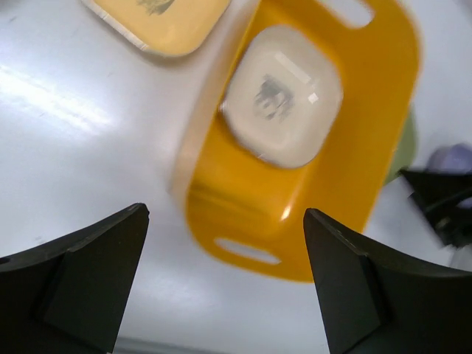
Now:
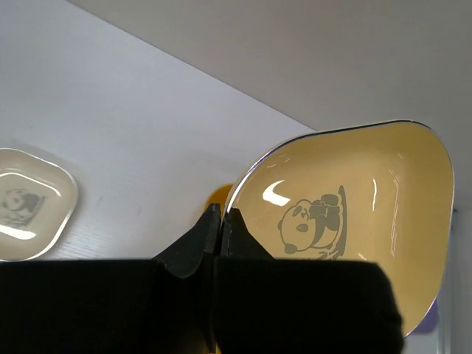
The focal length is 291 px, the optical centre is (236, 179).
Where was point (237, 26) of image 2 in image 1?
out of view
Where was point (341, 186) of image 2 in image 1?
out of view
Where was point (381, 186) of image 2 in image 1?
out of view
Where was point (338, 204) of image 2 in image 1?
out of view
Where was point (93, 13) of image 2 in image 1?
out of view
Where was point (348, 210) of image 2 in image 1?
out of view
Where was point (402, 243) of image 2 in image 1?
out of view
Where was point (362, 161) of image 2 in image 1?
out of view
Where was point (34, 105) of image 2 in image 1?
out of view
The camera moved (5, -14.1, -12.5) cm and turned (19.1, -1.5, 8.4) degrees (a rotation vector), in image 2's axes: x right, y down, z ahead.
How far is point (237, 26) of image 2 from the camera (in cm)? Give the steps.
Match in image 1: out of view, so can't triangulate
Depth by eye ≈ 47.1 cm
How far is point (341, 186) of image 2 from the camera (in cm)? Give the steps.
Match in image 1: out of view, so can't triangulate
Depth by eye ≈ 18.9 cm
